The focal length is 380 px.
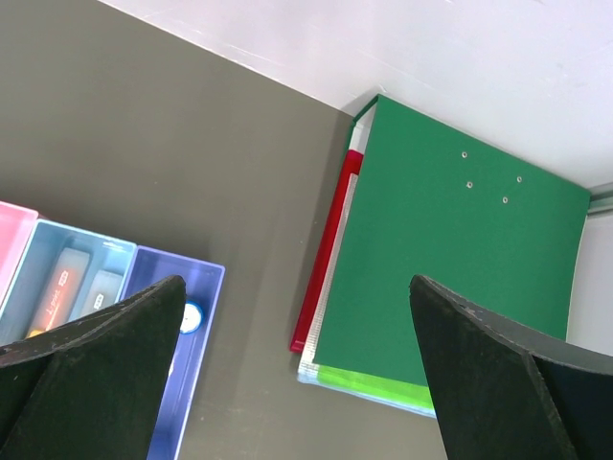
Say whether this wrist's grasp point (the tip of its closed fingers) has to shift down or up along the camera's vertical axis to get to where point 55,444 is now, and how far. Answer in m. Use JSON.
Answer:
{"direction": "down", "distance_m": 0.021}

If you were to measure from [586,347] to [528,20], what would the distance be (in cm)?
38.1

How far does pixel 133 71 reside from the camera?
394 millimetres

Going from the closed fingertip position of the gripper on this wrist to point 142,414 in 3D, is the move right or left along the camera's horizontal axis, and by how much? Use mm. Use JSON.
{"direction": "left", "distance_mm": 44}

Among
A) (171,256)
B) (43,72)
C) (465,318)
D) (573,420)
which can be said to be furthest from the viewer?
(43,72)

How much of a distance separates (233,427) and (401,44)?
15.90 inches

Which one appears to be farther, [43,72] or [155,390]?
[43,72]

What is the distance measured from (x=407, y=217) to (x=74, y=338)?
0.350 meters

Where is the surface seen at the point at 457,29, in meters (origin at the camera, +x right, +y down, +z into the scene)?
(0.127, -0.172, 0.314)

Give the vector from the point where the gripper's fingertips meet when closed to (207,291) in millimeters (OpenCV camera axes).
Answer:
(-93, 37, 218)

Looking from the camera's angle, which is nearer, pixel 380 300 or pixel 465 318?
pixel 465 318

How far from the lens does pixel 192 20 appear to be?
0.387 metres

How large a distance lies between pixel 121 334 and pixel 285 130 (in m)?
0.375

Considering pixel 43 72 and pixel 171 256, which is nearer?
pixel 171 256

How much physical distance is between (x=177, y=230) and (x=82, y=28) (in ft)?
0.761

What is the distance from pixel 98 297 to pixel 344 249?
9.09 inches

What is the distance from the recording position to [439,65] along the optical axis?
0.358 meters

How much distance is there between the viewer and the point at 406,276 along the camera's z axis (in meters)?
0.386

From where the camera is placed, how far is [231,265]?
39.7cm

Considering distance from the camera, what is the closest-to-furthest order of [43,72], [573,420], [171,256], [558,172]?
[573,420], [171,256], [43,72], [558,172]

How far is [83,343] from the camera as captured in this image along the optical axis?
0.267 feet

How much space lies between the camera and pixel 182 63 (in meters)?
0.413

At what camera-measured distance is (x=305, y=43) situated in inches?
14.82

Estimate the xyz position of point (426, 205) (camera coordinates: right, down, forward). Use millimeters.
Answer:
(129, -30, 402)

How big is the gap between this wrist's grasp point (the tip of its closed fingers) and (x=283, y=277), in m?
0.266

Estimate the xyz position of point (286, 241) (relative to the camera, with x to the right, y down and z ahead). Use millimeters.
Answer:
(-22, 9, 420)

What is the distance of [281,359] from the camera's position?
0.398 meters
